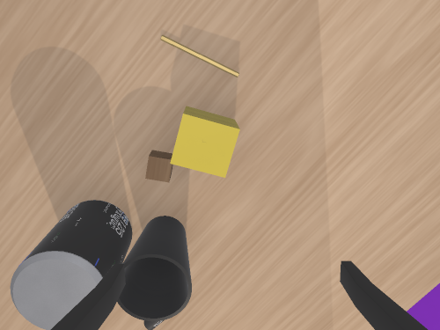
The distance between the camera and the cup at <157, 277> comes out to 13.7 inches.
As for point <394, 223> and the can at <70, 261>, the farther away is point <394, 223>.
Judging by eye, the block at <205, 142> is 11.9 inches from the camera.
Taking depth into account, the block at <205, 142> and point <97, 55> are 5.3 inches apart.
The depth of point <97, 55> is 12.8 inches.
